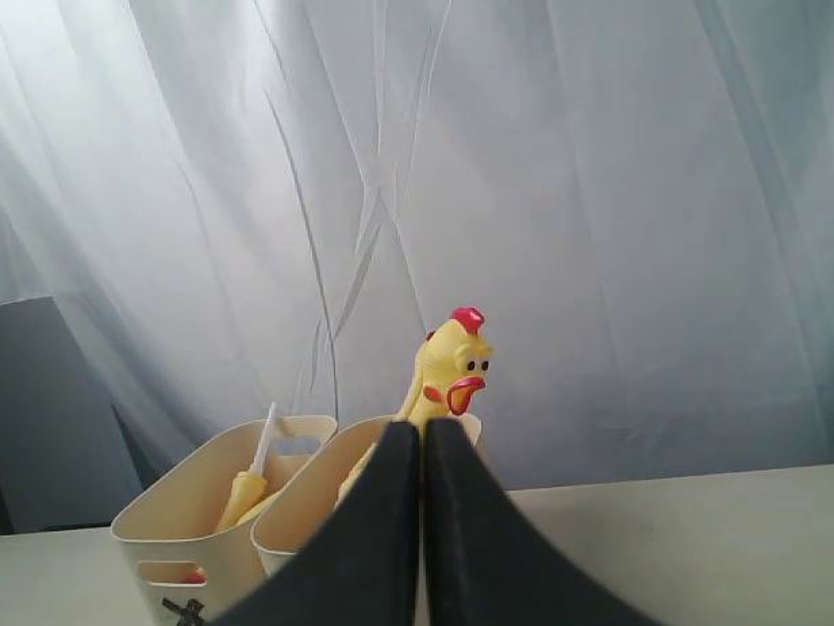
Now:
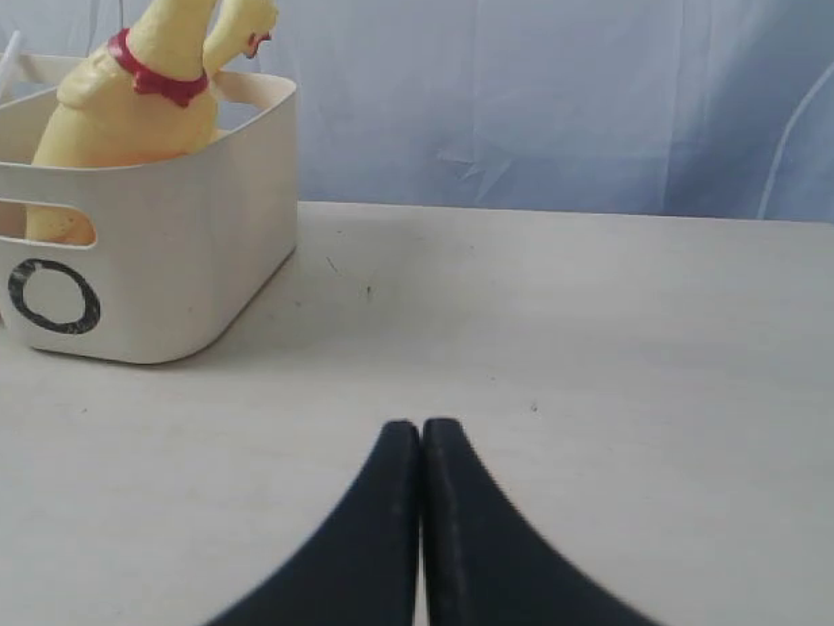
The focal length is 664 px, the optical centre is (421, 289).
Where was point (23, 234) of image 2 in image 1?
hidden
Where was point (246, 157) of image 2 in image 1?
hidden
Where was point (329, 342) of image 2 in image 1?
out of view
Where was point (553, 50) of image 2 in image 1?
[680, 330]
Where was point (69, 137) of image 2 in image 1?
hidden
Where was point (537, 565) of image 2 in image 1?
on the gripper
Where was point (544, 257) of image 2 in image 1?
[720, 530]
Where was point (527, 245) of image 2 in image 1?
[702, 518]
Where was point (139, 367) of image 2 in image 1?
out of view
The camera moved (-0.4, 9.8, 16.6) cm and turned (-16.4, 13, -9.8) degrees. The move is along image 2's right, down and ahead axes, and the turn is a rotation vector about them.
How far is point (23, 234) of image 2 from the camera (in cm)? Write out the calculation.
Match in image 1: hidden, so can't triangulate
Estimated depth ≈ 42.0 cm
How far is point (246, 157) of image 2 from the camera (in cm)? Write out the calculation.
Match in image 1: hidden, so can't triangulate
Estimated depth ≈ 45.6 cm
